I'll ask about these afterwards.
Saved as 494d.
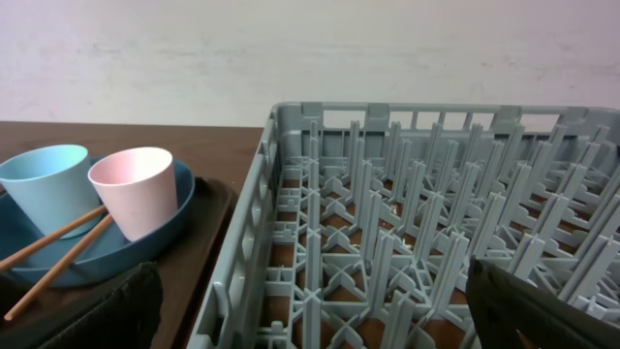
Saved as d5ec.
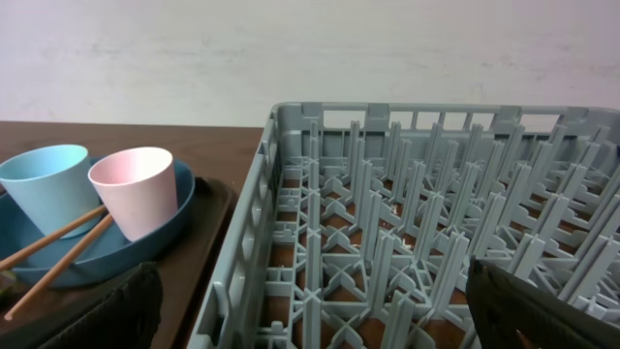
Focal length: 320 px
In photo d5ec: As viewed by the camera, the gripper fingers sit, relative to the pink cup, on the right.
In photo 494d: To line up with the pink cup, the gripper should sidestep left.
